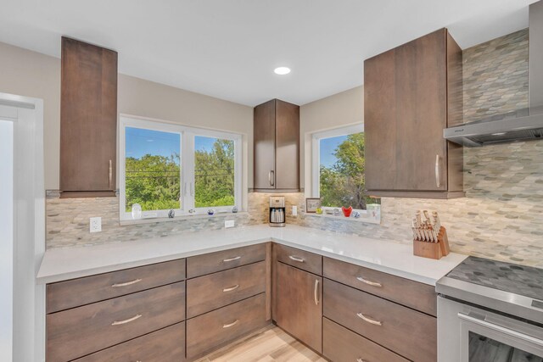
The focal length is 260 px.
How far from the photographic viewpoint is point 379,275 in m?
1.60

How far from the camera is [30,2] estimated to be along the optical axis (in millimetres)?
1330

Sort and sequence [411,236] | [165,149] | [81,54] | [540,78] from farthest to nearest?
1. [165,149]
2. [411,236]
3. [81,54]
4. [540,78]

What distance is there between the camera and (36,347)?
172cm

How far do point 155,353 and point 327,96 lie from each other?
8.74ft

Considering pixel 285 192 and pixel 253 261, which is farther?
pixel 285 192

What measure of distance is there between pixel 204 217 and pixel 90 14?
1821 mm

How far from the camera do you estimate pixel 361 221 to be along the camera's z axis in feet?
7.77

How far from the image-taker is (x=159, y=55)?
1.86m

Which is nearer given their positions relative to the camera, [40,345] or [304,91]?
[40,345]

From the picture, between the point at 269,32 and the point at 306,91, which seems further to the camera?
the point at 306,91

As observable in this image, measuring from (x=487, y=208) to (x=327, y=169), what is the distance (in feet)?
4.80

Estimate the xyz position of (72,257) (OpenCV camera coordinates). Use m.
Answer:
(-1.34, 0.51, 1.73)

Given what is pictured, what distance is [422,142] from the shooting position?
5.47ft

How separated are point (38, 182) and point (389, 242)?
2.69 meters

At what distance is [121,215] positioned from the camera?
88.7 inches

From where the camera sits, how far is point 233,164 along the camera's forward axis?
10.2 feet

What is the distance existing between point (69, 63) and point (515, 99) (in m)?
2.80

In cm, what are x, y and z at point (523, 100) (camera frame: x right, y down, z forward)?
(153, -49, 156)

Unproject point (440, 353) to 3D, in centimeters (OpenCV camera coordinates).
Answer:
(86, 87, 131)

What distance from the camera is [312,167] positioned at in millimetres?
3010

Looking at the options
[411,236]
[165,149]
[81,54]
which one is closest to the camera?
[81,54]

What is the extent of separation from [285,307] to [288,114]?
1.98 m
